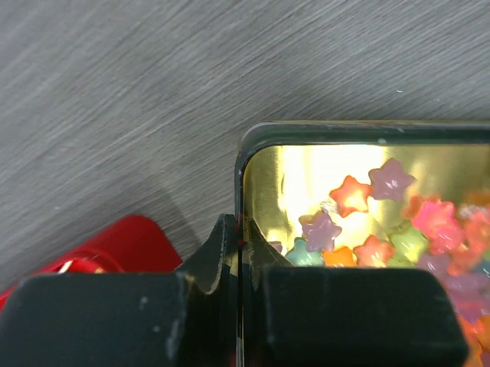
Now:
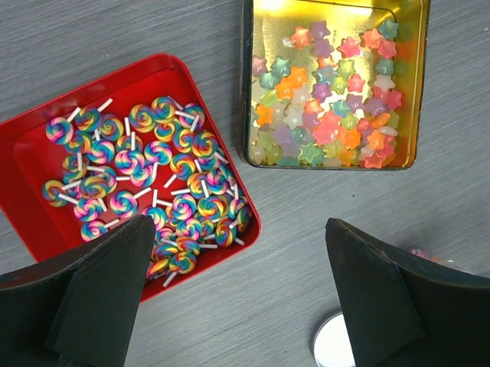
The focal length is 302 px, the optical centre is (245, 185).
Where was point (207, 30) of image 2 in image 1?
[164, 159]
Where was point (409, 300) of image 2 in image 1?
on the gripper
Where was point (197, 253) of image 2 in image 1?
out of view
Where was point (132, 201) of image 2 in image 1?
out of view
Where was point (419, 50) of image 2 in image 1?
out of view
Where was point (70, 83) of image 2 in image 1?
[29, 243]
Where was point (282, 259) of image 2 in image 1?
out of view
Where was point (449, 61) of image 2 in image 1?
out of view
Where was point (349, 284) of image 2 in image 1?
on the gripper
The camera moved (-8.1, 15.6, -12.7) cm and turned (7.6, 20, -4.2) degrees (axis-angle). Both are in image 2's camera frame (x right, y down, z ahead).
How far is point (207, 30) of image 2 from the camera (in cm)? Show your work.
Match in image 1: (164, 159)
Lens distortion: small
With the camera's turn undone = (164, 159) rotated by (-7.6, -20, 4.2) degrees = (35, 187)
Parallax in x = 35 − 207 = -172 px
Pixels from centre = 35 − 245 = -210 px
Depth = (focal length × move right − pixels from centre × move ahead) ÷ parallax = (302 × (-8.1) − (-210) × (-12.7)) ÷ (-172) = (-2446.2 − 2667) ÷ (-172) = -5113.2 ÷ (-172) = 29.7 cm
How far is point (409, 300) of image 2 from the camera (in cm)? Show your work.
Match in image 1: it moves with the camera, so can't triangulate
Depth ≈ 7.5 cm
